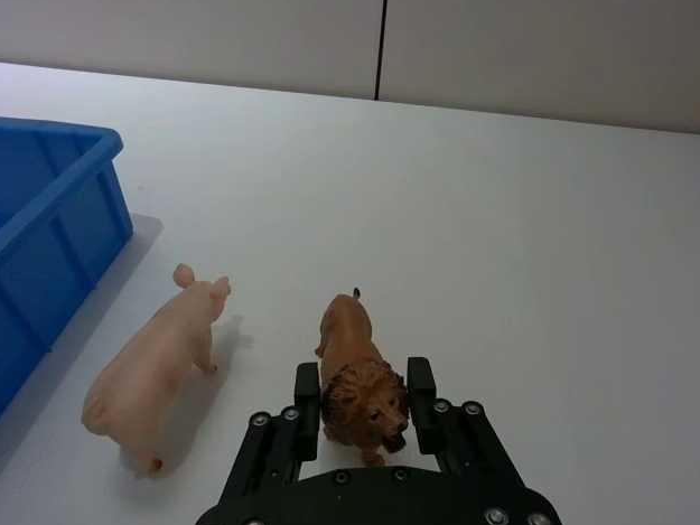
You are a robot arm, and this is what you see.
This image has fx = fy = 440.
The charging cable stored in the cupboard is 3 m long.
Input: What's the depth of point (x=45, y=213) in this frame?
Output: ~21.0 cm
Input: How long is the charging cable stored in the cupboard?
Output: 3 m
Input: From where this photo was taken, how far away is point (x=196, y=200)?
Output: ~33.9 cm
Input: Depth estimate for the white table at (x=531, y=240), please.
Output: ~32.3 cm
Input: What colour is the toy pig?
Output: The toy pig is pink.
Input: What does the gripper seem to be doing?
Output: It seems to be picking up a toy animal.
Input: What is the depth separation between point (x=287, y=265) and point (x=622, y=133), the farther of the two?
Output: ~15.6 cm
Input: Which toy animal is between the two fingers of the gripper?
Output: The toy lion is between the gripper's fingers.
